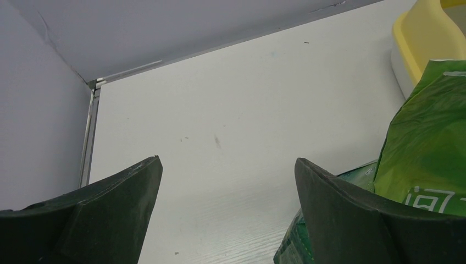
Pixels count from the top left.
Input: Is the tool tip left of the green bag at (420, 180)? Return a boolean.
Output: True
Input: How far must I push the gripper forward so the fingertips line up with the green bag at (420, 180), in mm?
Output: 9
